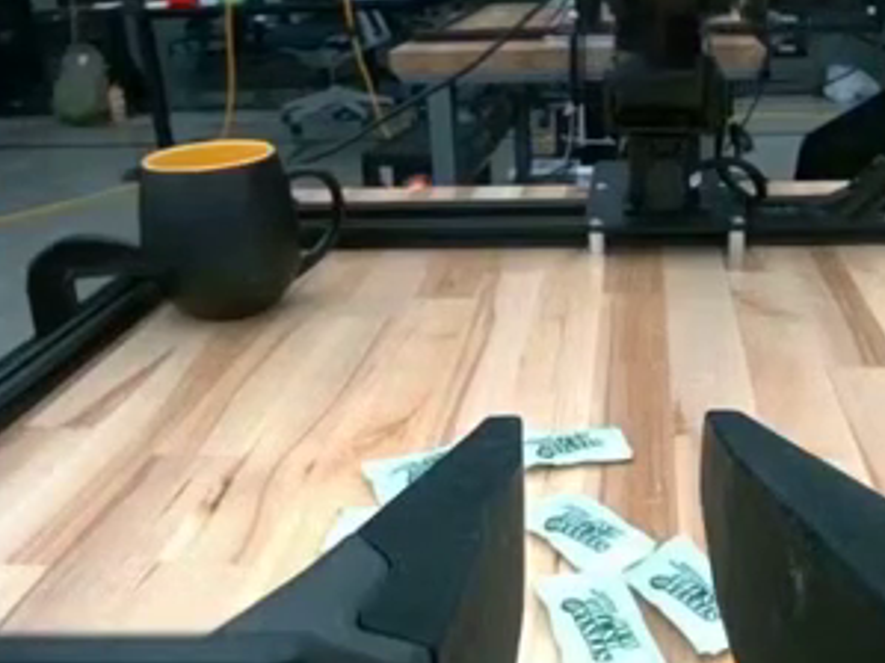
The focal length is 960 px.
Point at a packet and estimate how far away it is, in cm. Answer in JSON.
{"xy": [602, 637], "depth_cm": 34.5}
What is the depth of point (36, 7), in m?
4.317
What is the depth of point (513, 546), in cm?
8.5
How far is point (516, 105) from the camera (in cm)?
209.0
